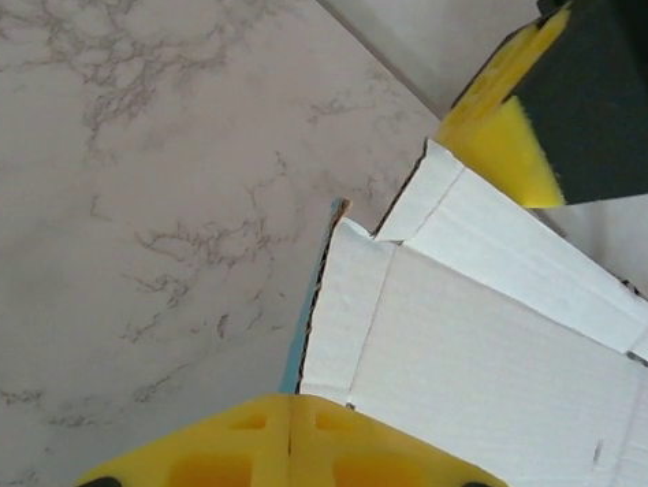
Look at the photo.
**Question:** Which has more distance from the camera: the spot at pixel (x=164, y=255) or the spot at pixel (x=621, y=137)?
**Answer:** spot at pixel (x=164, y=255)

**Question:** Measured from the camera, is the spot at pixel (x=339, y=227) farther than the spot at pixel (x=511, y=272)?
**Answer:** nope

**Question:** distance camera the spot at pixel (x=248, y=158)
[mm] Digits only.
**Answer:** 364

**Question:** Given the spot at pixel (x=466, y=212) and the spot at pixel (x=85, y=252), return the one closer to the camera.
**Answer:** spot at pixel (x=466, y=212)

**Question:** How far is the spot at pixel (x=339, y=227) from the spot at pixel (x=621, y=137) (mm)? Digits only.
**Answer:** 87

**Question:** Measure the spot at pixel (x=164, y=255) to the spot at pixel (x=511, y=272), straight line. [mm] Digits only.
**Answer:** 178

